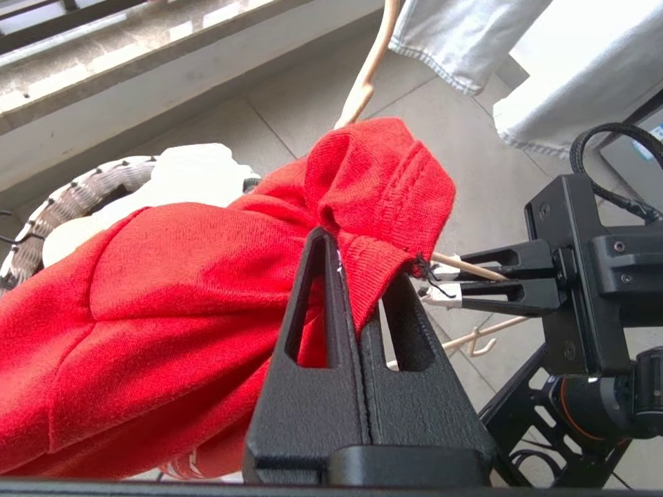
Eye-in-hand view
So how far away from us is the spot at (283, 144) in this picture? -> 115.2 cm.
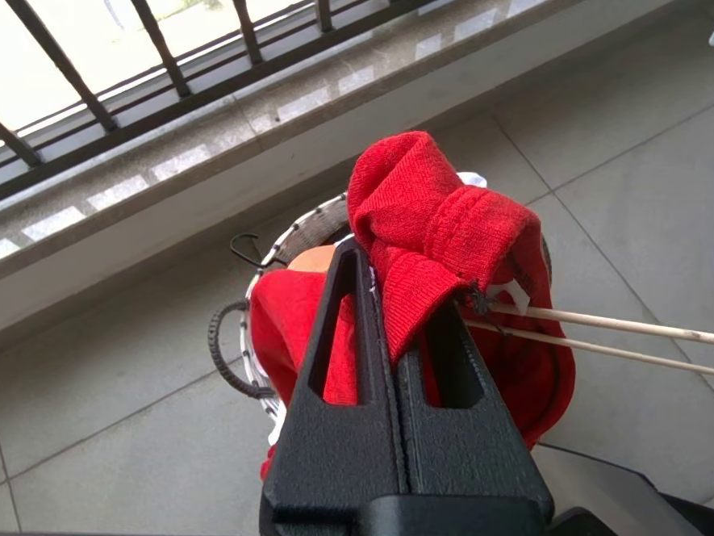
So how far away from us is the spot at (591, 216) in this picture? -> 109.1 cm.
